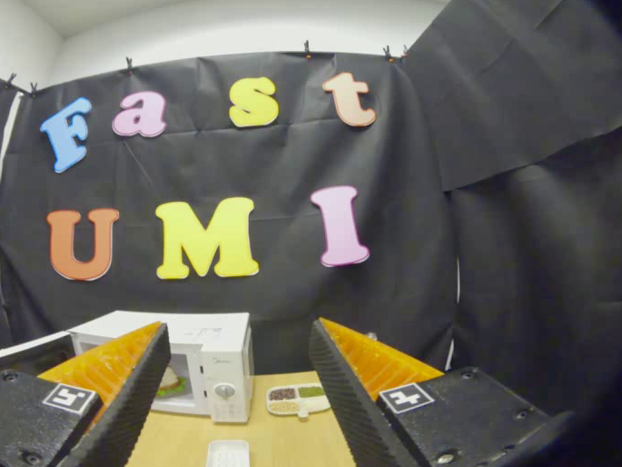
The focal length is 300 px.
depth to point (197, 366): 51 centimetres.
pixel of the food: (169, 382)
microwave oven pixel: (219, 368)
